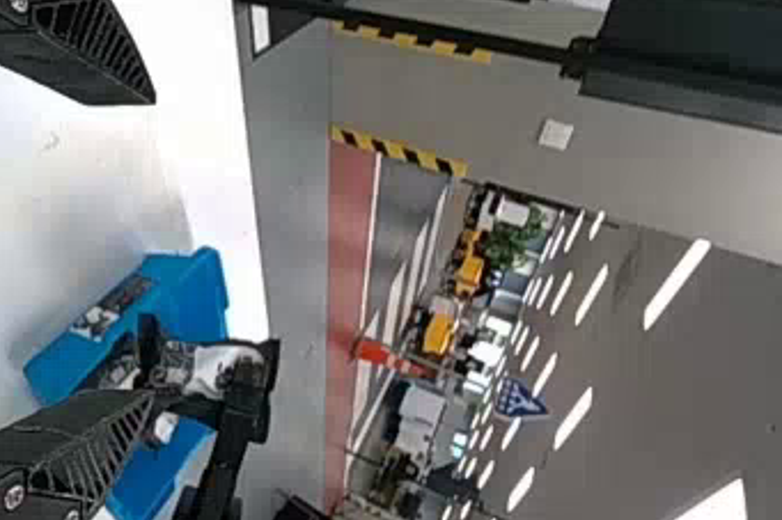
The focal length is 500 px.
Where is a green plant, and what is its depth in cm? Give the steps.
Position in the image: (505, 243)
Edges: (495, 227), (527, 244)
Apparent size = √((527 - 495)² + (244 - 227)²) = 36 px
Actual size ≈ 78.9 cm
Distance from the camera = focal length · actual size / apparent size = 500 · 78.9 / 36 = 1095.8 cm
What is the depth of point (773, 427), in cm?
262.1
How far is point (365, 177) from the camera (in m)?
3.814
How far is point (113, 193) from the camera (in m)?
0.490
